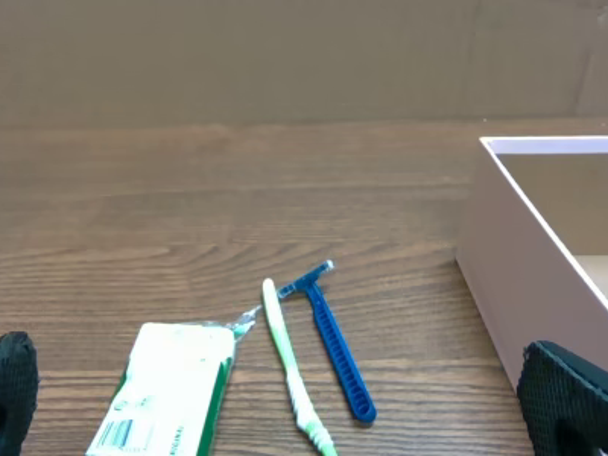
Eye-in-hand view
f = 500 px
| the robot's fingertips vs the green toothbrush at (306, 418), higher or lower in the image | Higher |
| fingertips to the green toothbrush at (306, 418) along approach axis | 0.11 m |
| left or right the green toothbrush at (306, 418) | Right |
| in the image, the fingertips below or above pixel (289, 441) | Above |
